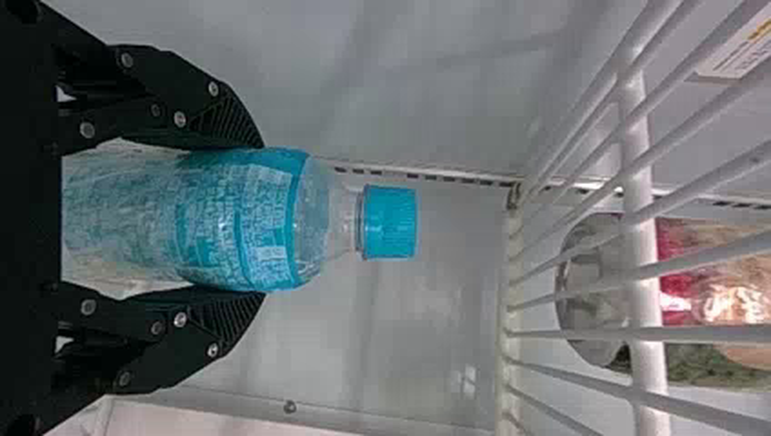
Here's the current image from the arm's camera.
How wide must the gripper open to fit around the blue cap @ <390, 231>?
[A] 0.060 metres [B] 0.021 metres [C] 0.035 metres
[B] 0.021 metres
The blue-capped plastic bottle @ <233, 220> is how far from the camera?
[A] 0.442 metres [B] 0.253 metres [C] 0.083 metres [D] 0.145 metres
[D] 0.145 metres
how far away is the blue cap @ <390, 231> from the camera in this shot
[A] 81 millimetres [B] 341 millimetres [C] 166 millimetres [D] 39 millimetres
[C] 166 millimetres
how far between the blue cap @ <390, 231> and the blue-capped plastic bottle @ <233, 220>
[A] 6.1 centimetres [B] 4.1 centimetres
[A] 6.1 centimetres
